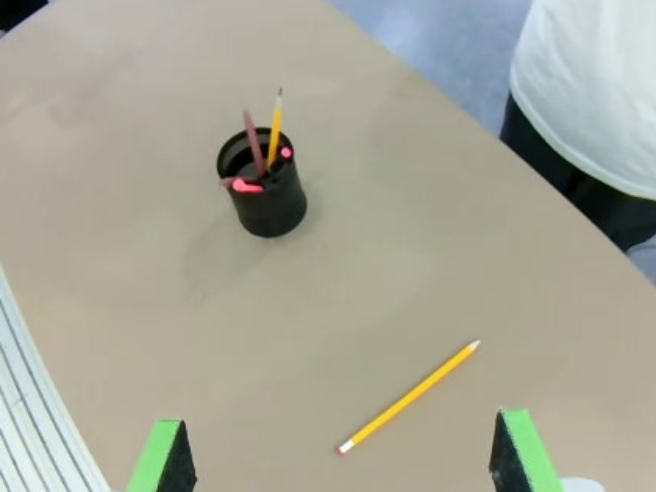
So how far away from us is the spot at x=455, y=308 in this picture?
581 millimetres

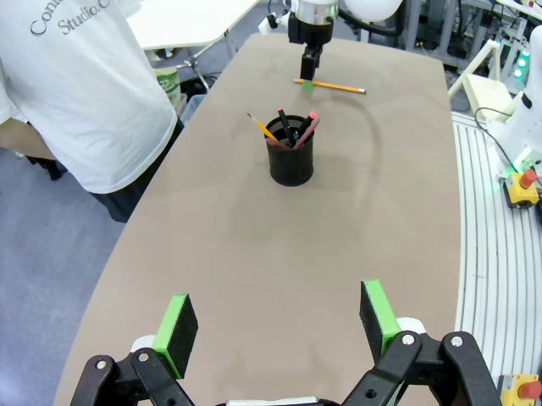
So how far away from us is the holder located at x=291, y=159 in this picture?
499 millimetres

